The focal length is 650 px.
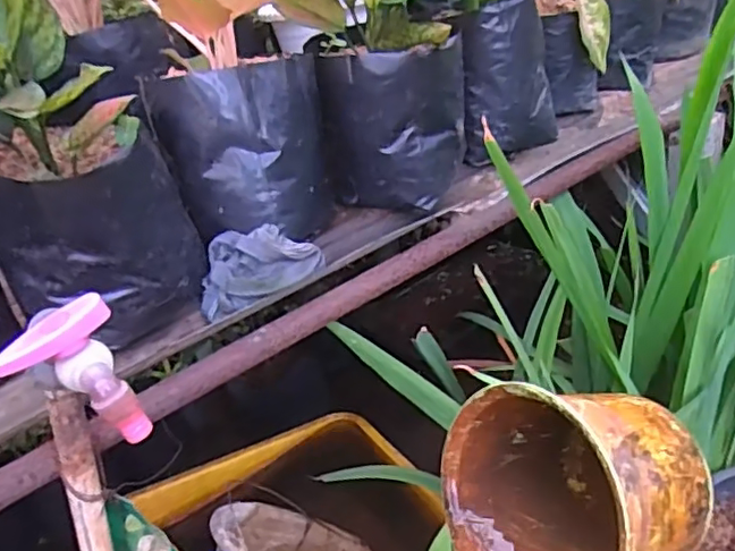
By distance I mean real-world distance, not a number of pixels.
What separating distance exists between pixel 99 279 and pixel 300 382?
33.93 inches

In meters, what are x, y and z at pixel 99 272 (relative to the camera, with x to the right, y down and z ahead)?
(-0.205, -0.002, 0.512)

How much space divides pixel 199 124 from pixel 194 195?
0.066m

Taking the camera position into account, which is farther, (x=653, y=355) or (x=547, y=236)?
(x=653, y=355)

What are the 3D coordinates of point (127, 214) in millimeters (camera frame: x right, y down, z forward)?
(-180, -46, 501)

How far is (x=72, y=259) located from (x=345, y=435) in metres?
0.617

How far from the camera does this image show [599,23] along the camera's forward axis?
785mm

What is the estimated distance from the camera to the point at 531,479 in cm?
46.3

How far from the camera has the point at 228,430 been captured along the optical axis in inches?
53.49

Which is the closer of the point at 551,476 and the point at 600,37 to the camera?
the point at 551,476

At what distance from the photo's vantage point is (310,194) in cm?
62.6

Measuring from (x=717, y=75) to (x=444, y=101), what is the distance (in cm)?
26.5

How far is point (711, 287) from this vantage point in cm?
59.8

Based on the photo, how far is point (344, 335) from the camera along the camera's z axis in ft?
2.118

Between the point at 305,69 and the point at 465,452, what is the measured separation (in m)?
0.381

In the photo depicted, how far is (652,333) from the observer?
77.4 centimetres

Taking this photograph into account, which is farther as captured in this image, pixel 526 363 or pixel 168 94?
pixel 526 363

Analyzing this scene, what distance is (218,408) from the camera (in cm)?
135.3

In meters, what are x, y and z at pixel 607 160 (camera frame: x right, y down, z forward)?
(0.290, -0.139, 0.779)

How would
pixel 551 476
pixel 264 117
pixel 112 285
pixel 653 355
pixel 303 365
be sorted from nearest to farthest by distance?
1. pixel 551 476
2. pixel 112 285
3. pixel 264 117
4. pixel 653 355
5. pixel 303 365

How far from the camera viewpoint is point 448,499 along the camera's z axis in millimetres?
441

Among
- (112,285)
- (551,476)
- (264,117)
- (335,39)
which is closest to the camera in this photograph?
(551,476)

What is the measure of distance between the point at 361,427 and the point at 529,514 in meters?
0.592
